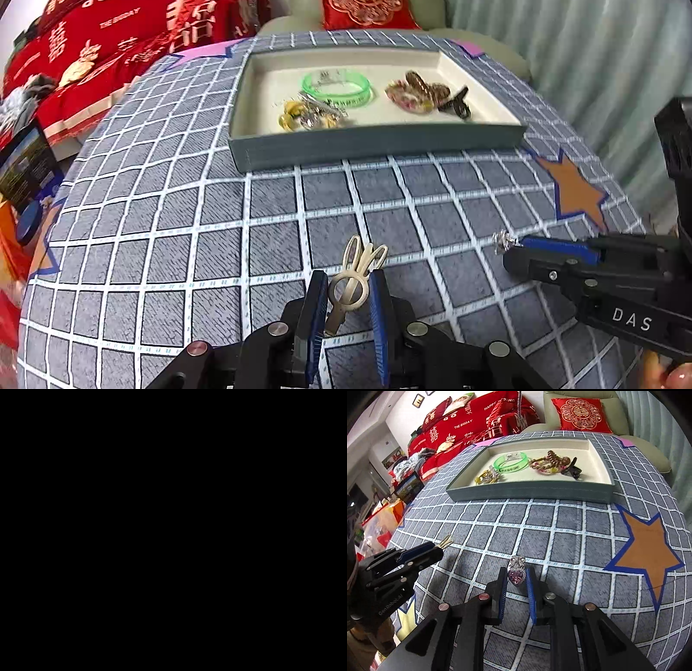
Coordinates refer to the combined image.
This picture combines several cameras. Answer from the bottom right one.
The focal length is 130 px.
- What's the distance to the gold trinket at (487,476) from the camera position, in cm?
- The camera is separated from the gold trinket at (487,476) by 25.5 cm.
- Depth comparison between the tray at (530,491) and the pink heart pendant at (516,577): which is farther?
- Comparing how far the tray at (530,491) and the pink heart pendant at (516,577) are from the camera, the farther is the tray.
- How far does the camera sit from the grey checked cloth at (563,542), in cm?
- The grey checked cloth at (563,542) appears at a camera distance of 14.7 cm.
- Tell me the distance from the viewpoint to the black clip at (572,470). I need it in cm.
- The range from the camera to the black clip at (572,470) is 18.8 cm.
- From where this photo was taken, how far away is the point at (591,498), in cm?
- Looking through the camera, the point at (591,498) is about 15.7 cm away.
